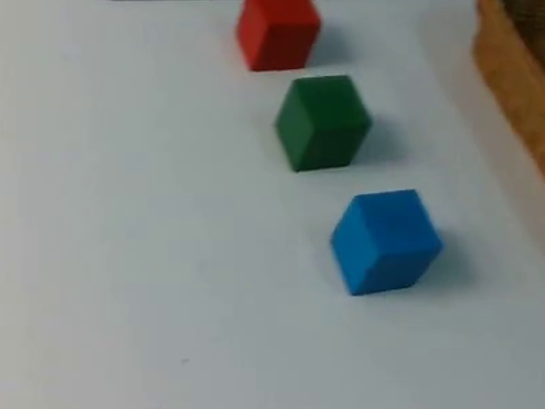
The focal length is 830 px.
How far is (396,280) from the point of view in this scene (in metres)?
0.58

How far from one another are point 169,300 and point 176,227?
0.200 feet

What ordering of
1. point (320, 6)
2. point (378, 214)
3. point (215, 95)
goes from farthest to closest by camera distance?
1. point (320, 6)
2. point (215, 95)
3. point (378, 214)

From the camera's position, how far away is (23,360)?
48.4cm

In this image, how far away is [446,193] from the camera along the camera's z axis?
0.67 metres

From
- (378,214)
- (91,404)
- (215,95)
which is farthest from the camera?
(215,95)

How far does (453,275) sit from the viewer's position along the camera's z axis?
61.5cm

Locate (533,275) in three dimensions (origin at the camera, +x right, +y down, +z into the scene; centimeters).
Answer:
(19.3, 5.3, 63.6)

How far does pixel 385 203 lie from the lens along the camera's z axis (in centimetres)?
57.1

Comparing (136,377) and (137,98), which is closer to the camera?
(136,377)

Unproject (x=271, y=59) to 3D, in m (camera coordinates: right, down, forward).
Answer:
(-0.001, -0.119, 0.691)

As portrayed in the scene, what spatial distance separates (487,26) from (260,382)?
38.5cm

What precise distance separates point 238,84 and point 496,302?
0.26 meters

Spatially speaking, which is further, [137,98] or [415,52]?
[415,52]

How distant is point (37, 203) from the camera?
55.7cm

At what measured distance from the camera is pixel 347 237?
1.898 ft

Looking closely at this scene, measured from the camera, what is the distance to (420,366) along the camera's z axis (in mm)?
558

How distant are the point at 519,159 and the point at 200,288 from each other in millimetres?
315

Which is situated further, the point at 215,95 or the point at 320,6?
the point at 320,6

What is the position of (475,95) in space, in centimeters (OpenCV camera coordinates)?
(17.6, -9.5, 75.0)

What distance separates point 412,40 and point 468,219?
0.20 metres

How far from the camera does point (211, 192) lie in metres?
0.60

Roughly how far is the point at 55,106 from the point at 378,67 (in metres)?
0.29
